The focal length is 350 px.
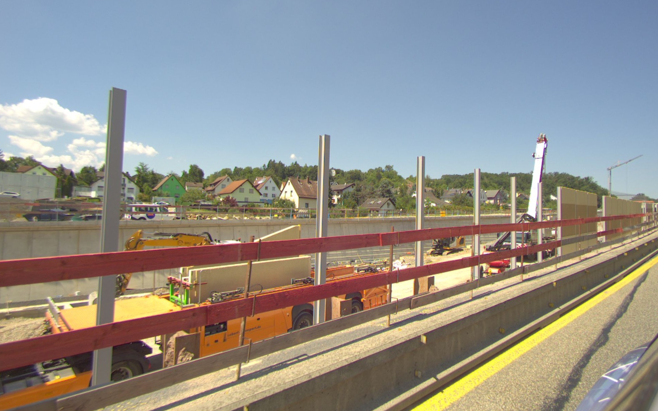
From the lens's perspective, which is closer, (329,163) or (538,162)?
(329,163)

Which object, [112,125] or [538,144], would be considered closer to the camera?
[112,125]

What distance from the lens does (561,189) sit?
27177mm

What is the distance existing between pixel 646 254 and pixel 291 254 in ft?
37.2

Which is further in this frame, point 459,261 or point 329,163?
point 459,261

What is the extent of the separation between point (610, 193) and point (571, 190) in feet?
61.7

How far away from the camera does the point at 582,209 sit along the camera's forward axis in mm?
31369

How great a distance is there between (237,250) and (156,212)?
16.6 m

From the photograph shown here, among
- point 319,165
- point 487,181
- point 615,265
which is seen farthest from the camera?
point 487,181

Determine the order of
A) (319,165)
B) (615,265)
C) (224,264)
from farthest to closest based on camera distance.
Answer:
(224,264) → (319,165) → (615,265)

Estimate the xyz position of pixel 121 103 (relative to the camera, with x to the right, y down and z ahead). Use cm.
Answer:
(-361, -172, 614)

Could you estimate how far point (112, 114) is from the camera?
6074 millimetres

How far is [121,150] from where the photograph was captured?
6.16m

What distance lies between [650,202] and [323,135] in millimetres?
100078

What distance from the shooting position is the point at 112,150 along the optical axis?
606 cm

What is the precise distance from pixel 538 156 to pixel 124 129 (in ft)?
153

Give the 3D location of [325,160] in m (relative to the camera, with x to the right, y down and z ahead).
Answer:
(-0.08, -1.18, 9.58)

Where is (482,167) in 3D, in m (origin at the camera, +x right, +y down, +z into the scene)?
(7.24, -1.72, 16.67)

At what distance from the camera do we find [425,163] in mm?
13086

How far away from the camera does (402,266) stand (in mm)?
33393

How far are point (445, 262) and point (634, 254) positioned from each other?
27.0 metres

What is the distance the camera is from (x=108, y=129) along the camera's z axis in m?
6.09

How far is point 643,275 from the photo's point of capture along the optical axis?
7.49 m
